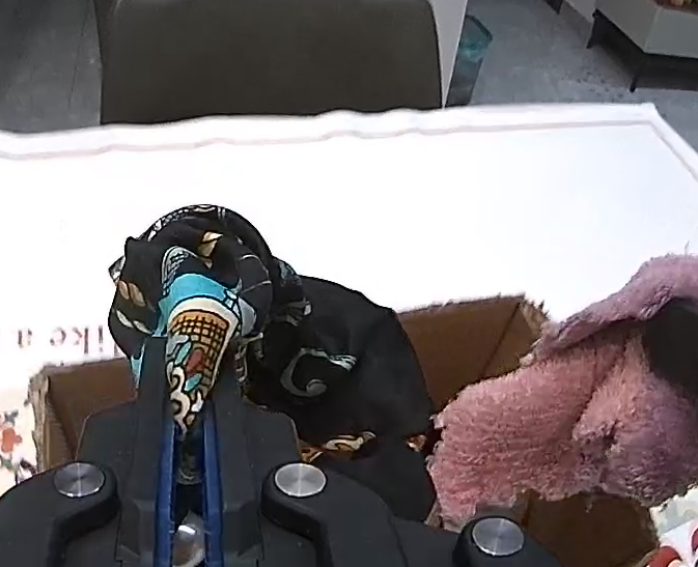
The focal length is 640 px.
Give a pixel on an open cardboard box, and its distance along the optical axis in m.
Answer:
[483,320], 0.314 m

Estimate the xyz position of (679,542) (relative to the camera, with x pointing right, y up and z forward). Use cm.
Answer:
(25.0, -19.0, 39.3)

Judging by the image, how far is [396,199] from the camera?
587mm

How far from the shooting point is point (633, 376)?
0.148m

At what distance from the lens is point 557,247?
1.888 feet

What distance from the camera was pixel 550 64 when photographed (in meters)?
2.421

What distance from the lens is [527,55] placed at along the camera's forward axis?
2445 mm

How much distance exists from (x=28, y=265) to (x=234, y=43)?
0.324 metres

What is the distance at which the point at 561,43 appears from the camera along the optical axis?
8.479 ft

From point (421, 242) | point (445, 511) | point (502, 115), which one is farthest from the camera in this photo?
point (502, 115)

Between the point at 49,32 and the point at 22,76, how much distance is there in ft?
1.083

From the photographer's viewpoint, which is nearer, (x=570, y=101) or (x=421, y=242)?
(x=421, y=242)

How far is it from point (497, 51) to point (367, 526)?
2614 millimetres

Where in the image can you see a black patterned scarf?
(278,320)

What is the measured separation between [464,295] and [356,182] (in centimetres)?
15.5

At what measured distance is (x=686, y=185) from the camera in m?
0.679

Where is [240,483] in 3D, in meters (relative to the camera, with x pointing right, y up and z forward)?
(-0.014, -0.028, 0.084)

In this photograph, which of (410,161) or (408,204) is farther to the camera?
(410,161)

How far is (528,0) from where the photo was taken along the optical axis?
113.64 inches
